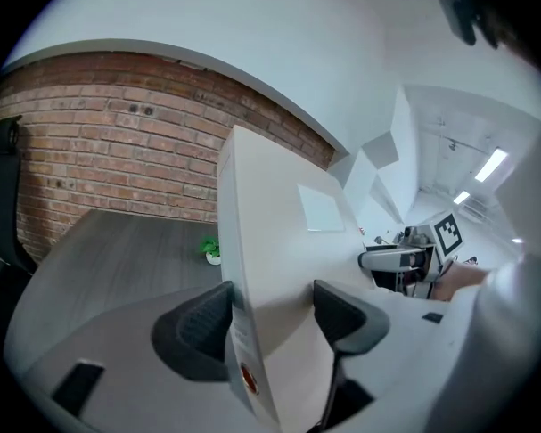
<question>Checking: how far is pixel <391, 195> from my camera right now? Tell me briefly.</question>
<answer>Estimated at 61.1 inches.</answer>
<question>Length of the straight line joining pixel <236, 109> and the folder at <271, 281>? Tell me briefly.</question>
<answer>The distance is about 26.9 inches.</answer>
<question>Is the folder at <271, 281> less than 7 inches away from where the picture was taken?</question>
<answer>Yes</answer>
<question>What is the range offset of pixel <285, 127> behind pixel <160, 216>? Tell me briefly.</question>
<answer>About 4.3 inches further away.</answer>
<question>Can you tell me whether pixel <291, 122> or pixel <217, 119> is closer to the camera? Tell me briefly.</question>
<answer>Pixel <217, 119> is closer.</answer>
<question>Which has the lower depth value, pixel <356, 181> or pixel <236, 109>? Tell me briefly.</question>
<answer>Should be pixel <236, 109>.</answer>
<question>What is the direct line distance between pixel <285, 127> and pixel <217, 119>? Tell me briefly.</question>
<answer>Approximately 13.7 inches.</answer>
